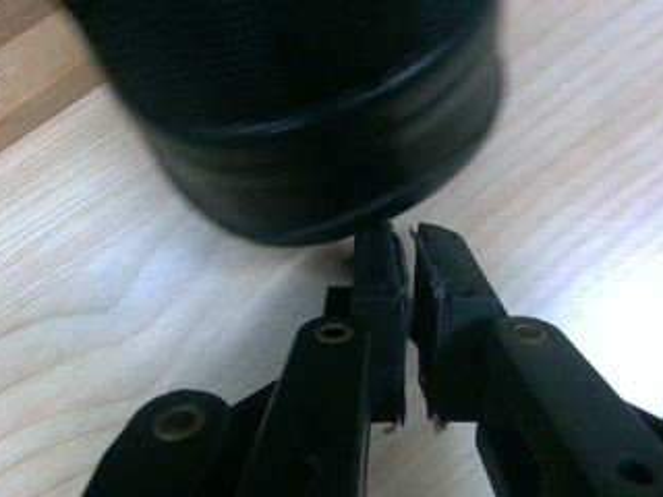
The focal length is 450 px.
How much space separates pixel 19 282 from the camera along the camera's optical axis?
0.436 ft

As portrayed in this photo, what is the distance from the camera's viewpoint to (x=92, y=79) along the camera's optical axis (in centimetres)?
13.9

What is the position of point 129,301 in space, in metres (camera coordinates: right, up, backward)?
(-0.055, -0.015, -0.127)

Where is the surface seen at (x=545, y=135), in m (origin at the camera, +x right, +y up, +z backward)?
(0.059, 0.031, -0.119)

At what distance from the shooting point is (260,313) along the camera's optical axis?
12.1 centimetres

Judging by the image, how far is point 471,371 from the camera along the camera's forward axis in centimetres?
7.6

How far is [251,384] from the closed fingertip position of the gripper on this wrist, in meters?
0.047

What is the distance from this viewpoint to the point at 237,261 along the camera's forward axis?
125mm

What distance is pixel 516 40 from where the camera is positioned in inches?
4.97

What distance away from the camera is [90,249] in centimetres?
13.2

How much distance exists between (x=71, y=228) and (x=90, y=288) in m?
0.019

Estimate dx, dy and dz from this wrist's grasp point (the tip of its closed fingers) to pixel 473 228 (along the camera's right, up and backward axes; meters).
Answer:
(0.020, 0.013, -0.005)

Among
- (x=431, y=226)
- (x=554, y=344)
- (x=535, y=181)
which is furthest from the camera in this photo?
(x=535, y=181)

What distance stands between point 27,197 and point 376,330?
0.389ft

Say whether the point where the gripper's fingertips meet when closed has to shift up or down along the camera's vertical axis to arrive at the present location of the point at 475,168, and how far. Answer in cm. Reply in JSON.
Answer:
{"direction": "up", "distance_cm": 2.9}

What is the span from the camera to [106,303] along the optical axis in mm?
128

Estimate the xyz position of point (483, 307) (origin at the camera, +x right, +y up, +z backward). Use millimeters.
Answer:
(25, -10, -73)

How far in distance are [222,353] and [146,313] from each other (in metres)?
0.024

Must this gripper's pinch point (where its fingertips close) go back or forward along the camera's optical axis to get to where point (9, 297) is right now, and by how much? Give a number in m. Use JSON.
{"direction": "forward", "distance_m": 0.020}

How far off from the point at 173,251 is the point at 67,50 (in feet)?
0.217

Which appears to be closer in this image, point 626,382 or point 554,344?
point 554,344

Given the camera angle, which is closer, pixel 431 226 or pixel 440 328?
pixel 440 328

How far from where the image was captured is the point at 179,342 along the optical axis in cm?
12.3

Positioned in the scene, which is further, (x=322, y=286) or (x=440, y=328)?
(x=322, y=286)

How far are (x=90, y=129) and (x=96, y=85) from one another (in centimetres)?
1.4

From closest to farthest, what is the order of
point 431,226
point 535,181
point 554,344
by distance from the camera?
point 554,344, point 431,226, point 535,181

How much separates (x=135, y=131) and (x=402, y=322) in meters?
0.105
